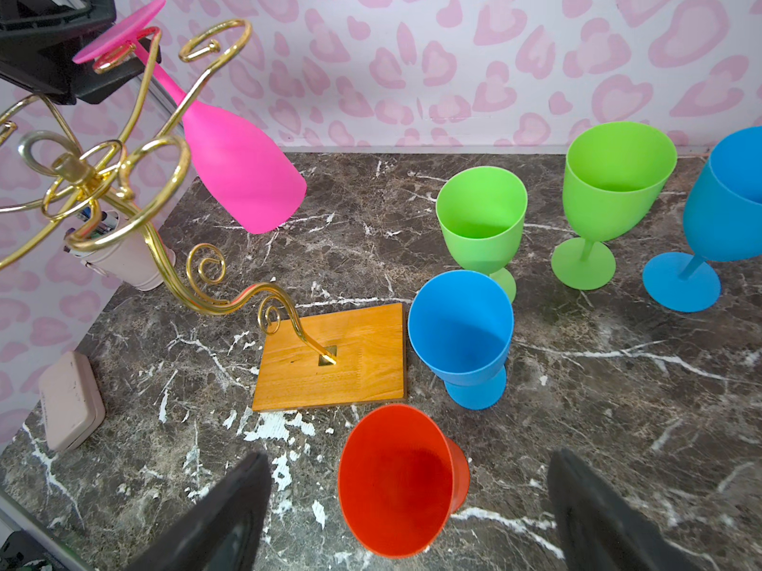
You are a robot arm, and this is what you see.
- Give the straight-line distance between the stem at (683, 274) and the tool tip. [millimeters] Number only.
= 426
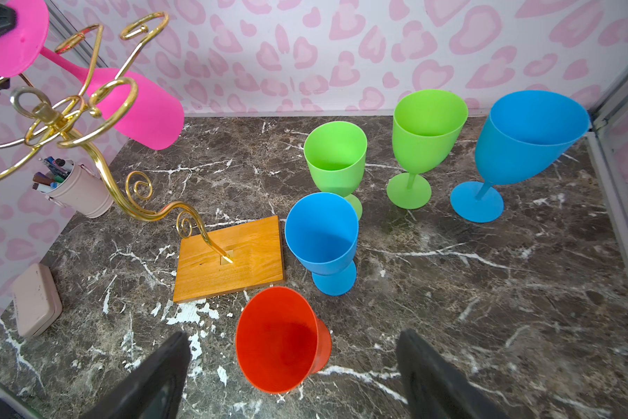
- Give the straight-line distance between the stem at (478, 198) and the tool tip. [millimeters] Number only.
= 434
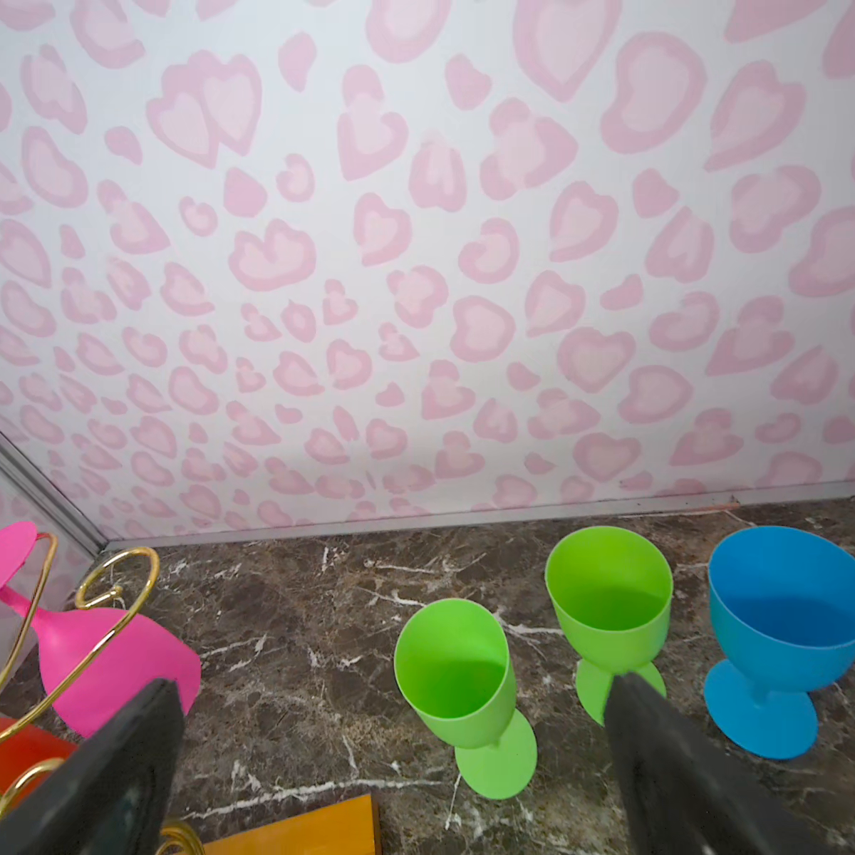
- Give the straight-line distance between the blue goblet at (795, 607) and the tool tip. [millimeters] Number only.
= 379
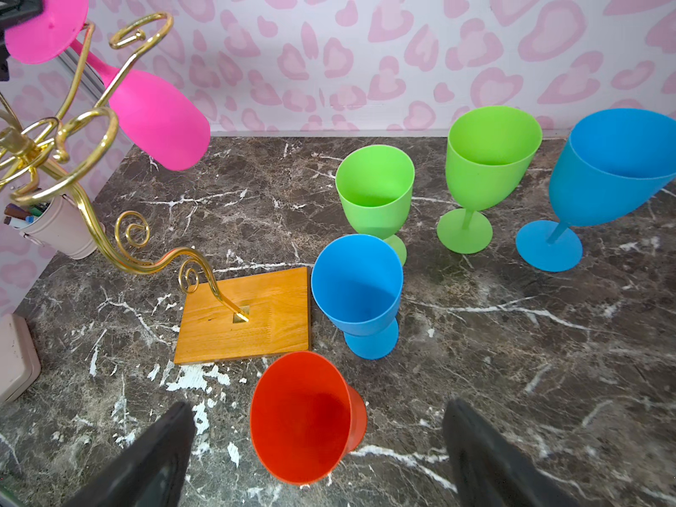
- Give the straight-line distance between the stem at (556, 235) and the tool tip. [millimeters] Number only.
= 418
